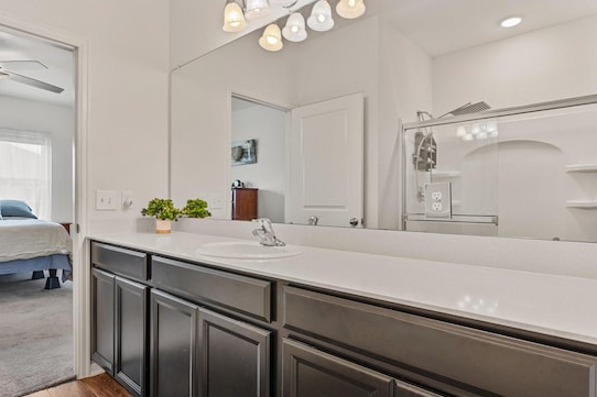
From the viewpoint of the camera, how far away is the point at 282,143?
1923 millimetres

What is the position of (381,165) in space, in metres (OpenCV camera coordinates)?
(0.34, -0.14, 1.53)

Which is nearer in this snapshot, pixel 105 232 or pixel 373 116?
pixel 373 116

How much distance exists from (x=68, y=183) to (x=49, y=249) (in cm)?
263

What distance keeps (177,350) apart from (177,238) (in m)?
0.76

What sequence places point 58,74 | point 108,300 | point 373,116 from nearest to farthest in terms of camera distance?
point 373,116 < point 108,300 < point 58,74

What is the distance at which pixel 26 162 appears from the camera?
5827 mm

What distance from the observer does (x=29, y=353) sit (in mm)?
2372

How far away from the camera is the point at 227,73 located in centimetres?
229

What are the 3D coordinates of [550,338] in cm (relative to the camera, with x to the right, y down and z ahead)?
(46, 25, 69)

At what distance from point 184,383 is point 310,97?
1.39m

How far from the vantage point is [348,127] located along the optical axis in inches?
64.8

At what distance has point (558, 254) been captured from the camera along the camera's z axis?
1.15 meters

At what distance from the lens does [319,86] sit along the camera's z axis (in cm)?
176

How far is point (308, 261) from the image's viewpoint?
4.40ft

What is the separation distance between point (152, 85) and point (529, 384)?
2560 mm

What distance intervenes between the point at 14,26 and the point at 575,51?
2.53 meters

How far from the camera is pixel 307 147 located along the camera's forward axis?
181 cm

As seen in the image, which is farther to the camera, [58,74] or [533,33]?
[58,74]

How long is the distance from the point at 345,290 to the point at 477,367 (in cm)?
32

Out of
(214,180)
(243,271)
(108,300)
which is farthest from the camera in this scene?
(214,180)

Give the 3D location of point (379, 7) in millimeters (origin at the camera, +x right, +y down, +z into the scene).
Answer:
(338, -808, 1577)
